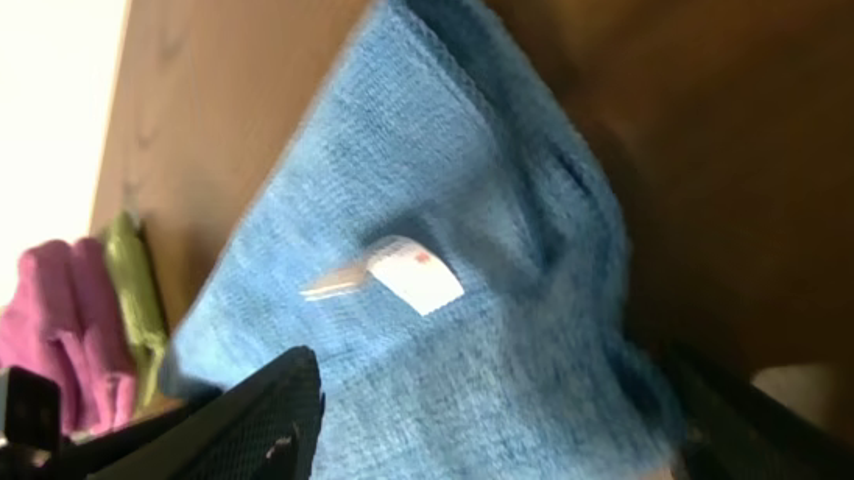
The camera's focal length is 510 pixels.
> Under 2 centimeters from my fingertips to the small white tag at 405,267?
Nope
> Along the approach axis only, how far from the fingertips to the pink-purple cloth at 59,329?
The axial distance from the jaws to the pink-purple cloth at 59,329 is 22.1 centimeters.
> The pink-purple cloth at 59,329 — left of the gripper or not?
Yep
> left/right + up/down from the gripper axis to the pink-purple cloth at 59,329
Aligning the claw with the pink-purple cloth at 59,329 in the gripper's own frame takes 31.3 centimeters to the left and 17.1 centimeters down.
